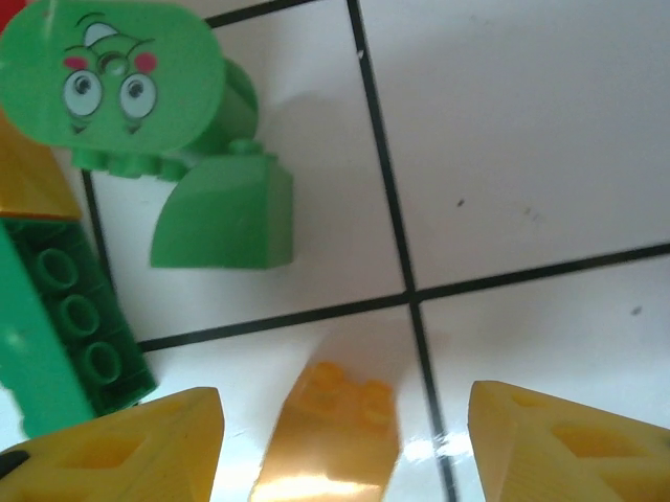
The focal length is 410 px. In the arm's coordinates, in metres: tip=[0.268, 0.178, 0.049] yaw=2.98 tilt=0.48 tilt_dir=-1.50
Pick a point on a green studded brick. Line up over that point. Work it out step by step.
Green studded brick: pixel (73, 324)
Spot straight below the gripper: (358, 362)
Offset right in the picture: about -0.084 m
Offset up in the picture: about 0.016 m
Picture right, in the arm's axes = (cos(yaw), sin(yaw)) = (cos(2.98), sin(2.98)) = (-0.987, 0.161)
Picture up, in the arm's axes = (-sin(yaw), cos(yaw)) = (-0.161, -0.987)
Move = offset right * picture right + offset up * picture up = -0.084 * (-0.987, 0.161) + 0.016 * (-0.161, -0.987) = (0.080, -0.029) m
New position = tip + move = (0.268, 0.178) + (0.080, -0.029) = (0.348, 0.149) m
Distance to move = sqrt(0.080^2 + (-0.029)^2) = 0.085 m
Lined up before the move (within 0.02 m)? 0.085 >= 0.02, so no
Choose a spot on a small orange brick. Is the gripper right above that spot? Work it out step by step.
Small orange brick: pixel (333, 418)
Spot straight below the gripper: (358, 362)
Offset right in the picture: about -0.005 m
Offset up in the picture: about -0.010 m
Picture right, in the arm's axes = (cos(yaw), sin(yaw)) = (cos(2.98), sin(2.98)) = (-0.987, 0.161)
Picture up, in the arm's axes = (-sin(yaw), cos(yaw)) = (-0.161, -0.987)
Move = offset right * picture right + offset up * picture up = -0.005 * (-0.987, 0.161) + (-0.010) * (-0.161, -0.987) = (0.007, 0.009) m
New position = tip + move = (0.268, 0.178) + (0.007, 0.009) = (0.275, 0.187) m
Distance to move = sqrt(0.007^2 + 0.009^2) = 0.011 m
Lined up (within 0.02 m)? 0.011 < 0.02, so yes
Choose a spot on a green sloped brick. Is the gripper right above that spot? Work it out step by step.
Green sloped brick: pixel (221, 214)
Spot straight below the gripper: (358, 362)
Offset right in the picture: about -0.031 m
Offset up in the picture: about 0.046 m
Picture right, in the arm's axes = (cos(yaw), sin(yaw)) = (cos(2.98), sin(2.98)) = (-0.987, 0.161)
Picture up, in the arm's axes = (-sin(yaw), cos(yaw)) = (-0.161, -0.987)
Move = offset right * picture right + offset up * picture up = -0.031 * (-0.987, 0.161) + 0.046 * (-0.161, -0.987) = (0.023, -0.050) m
New position = tip + move = (0.268, 0.178) + (0.023, -0.050) = (0.291, 0.128) m
Distance to move = sqrt(0.023^2 + (-0.050)^2) = 0.055 m
Lined up (within 0.02 m)? 0.055 >= 0.02, so no
